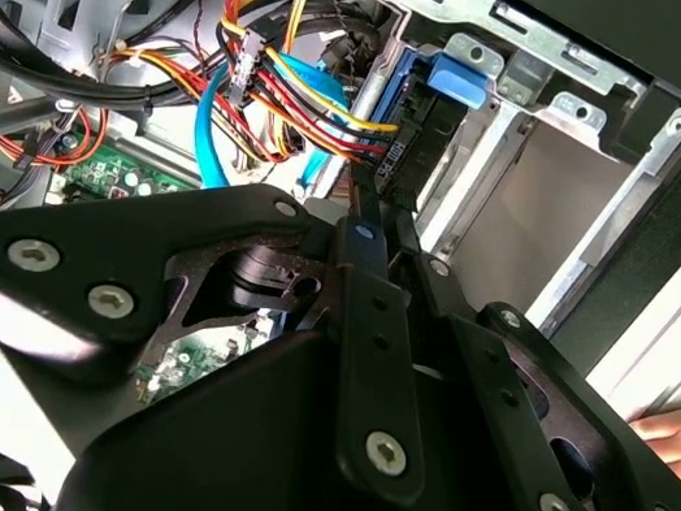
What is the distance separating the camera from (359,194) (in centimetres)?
14.8

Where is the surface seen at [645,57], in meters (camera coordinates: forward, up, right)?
(0.128, 0.050, 0.078)

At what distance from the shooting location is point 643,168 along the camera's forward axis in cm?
14.5

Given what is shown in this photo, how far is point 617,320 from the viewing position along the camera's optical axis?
15.8cm

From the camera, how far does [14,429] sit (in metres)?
0.07

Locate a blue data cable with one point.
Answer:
(205, 125)

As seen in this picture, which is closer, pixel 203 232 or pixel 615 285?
pixel 203 232

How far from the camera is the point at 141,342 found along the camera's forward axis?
0.07m

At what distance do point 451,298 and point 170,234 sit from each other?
6.5cm

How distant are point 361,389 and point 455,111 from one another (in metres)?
0.11

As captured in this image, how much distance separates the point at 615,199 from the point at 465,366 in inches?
3.65

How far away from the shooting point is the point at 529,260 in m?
0.22

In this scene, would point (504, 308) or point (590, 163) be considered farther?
point (590, 163)

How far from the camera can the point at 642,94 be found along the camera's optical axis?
137 mm

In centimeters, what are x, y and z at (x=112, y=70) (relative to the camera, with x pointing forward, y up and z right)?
(30.0, 11.0, -13.5)

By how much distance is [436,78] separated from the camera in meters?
0.14

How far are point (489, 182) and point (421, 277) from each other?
0.21 meters
